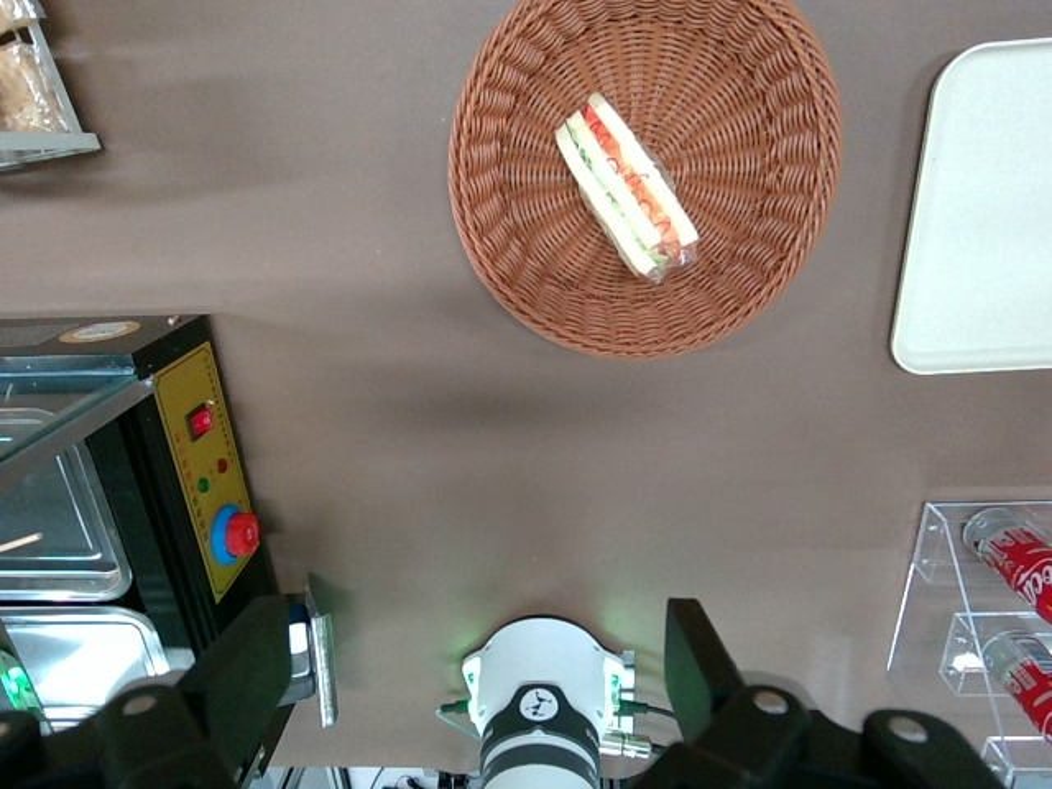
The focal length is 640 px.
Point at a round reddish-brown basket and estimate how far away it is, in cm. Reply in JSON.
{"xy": [512, 247], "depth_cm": 53.8}
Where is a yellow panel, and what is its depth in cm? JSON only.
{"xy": [206, 477], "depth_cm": 57.8}
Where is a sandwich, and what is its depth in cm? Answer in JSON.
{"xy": [625, 184], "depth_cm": 45.0}
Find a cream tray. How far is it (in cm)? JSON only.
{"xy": [987, 216], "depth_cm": 52.9}
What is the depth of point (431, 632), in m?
0.741
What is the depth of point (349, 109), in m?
0.522
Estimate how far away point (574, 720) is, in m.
0.606
